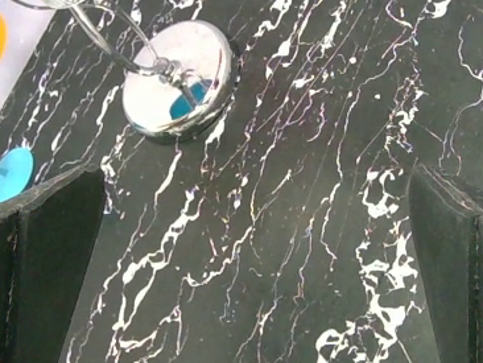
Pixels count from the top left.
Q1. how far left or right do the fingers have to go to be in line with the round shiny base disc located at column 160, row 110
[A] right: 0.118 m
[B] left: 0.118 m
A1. B

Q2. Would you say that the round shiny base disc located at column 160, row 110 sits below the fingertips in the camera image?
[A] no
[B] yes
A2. A

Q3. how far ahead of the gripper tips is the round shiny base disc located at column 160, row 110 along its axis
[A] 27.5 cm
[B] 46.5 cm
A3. A

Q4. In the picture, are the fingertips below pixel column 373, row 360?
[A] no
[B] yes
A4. A

